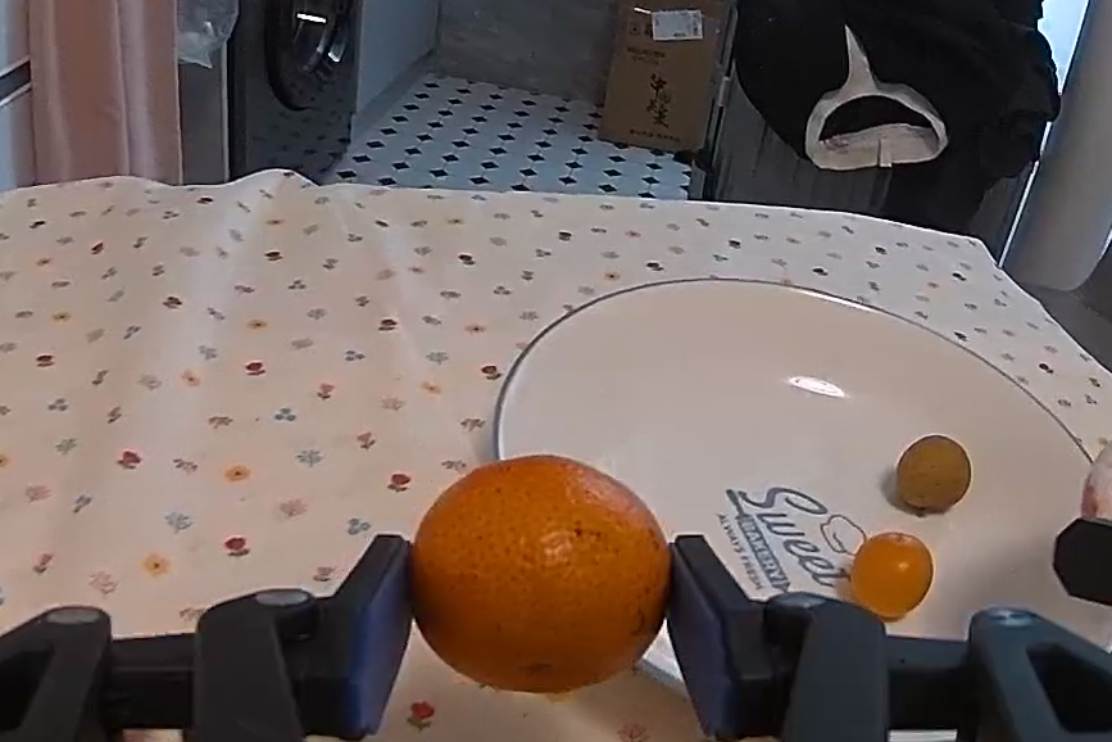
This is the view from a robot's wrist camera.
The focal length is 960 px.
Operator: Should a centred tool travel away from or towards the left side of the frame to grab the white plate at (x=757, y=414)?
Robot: away from
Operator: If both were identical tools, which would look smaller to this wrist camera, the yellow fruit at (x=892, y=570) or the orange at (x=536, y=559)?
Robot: the yellow fruit
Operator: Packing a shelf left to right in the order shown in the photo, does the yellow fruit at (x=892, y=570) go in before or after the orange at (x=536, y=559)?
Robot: after
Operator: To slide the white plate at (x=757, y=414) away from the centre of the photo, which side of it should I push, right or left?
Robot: left
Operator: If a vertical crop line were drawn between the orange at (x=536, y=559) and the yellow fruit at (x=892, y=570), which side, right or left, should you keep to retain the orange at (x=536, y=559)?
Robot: left
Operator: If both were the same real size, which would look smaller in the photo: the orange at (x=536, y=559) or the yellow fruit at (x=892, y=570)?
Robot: the yellow fruit
